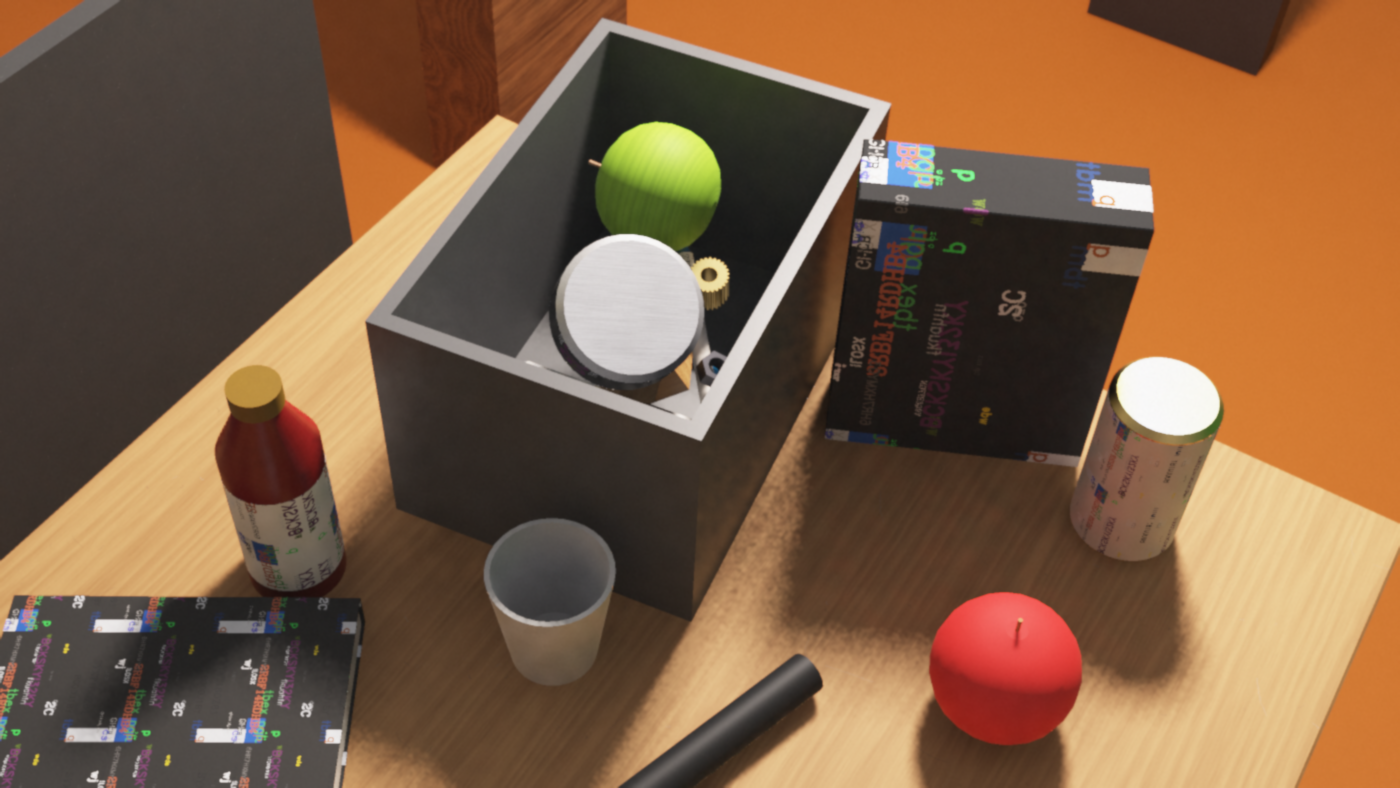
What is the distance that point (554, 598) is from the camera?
39.24 inches

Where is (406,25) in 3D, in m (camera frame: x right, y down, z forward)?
(-0.480, -0.603, 2.783)

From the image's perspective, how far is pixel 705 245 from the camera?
3.960 ft

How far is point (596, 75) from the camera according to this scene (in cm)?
110.6

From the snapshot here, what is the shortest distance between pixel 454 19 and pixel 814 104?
4.386 feet

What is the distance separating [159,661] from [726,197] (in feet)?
1.572

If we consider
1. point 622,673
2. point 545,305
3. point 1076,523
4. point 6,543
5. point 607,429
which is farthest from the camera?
point 6,543

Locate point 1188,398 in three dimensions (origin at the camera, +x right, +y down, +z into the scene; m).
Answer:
(0.280, 0.003, 0.975)

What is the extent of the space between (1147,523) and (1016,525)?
0.280 ft

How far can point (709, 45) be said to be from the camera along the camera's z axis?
2.775 meters

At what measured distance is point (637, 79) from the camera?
1.122 m

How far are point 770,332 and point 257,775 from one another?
36.6 cm

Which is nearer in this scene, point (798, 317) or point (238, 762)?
point (238, 762)

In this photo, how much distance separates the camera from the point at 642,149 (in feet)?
3.336

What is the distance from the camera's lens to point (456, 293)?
1.007 m

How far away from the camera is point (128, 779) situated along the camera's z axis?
90.1 cm

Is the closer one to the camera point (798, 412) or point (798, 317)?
point (798, 317)
